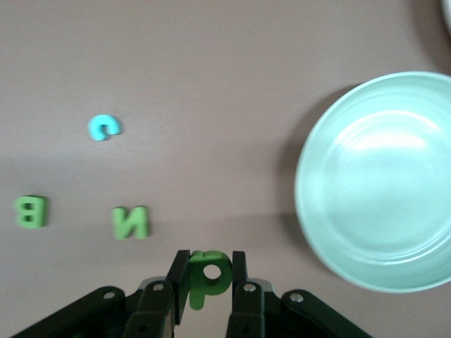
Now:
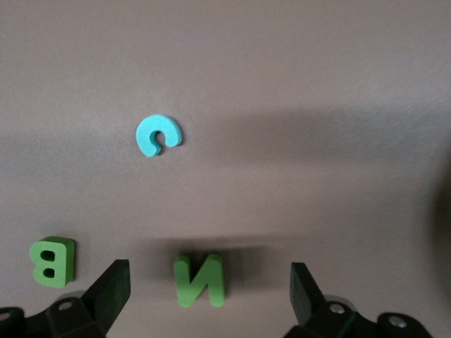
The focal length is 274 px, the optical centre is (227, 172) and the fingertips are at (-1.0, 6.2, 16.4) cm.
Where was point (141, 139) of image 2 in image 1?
[91, 129]
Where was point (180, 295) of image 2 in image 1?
[117, 231]
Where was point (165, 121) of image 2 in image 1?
[108, 118]
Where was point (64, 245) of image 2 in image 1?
[40, 199]
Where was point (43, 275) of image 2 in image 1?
[24, 220]
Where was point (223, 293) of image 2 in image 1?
[147, 230]
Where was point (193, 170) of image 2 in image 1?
[126, 149]
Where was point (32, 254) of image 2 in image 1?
[15, 205]
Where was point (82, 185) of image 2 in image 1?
[52, 160]
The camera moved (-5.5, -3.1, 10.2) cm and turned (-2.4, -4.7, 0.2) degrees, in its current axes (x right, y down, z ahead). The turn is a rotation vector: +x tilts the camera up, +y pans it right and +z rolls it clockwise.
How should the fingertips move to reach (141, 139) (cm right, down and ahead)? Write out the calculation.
In image 1: (91, 129)
Lens distortion: small, but the point shifts too little to triangulate reliably
Estimated depth ≈ 15.9 cm
Right of the camera = (x - centre x) · depth / focal length = (141 - 227) · 15.9 / 274 = -5.0 cm
Down from the camera = (y - centre y) · depth / focal length = (139 - 172) · 15.9 / 274 = -1.9 cm
From the fingertips = (right, down, depth) - fingertips = (-5.0, -1.9, 15.9) - (-1.0, 6.2, 16.4) = (-4.0, -8.1, -0.5) cm
Would closing now pinch that exact spot? no
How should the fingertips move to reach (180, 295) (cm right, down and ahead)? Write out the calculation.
In image 1: (117, 231)
Lens distortion: small
Without the rotation = (117, 231) rotated by (2.4, 4.7, -0.2) degrees = (143, 218)
Shift in y = 218 - 295 = -77 px
Pixels from centre = 218 - 172 = 46 px
Depth = (focal length · move down - pixels from centre · move ahead) / shift = (274 · (-3.1) - 46 · 10.2) / (-77) = (-849.4 - 469.2) / (-77) = -1318.6 / (-77) = 17.1 cm
Right of the camera = (x - centre x) · depth / focal length = (180 - 227) · 17.1 / 274 = -2.9 cm
Down from the camera = (y - centre y) · depth / focal length = (295 - 172) · 17.1 / 274 = 7.7 cm
From the fingertips = (right, down, depth) - fingertips = (-2.9, 7.7, 17.1) - (-1.0, 6.2, 16.4) = (-1.9, 1.5, 0.7) cm
Would closing now pinch that exact spot? maybe
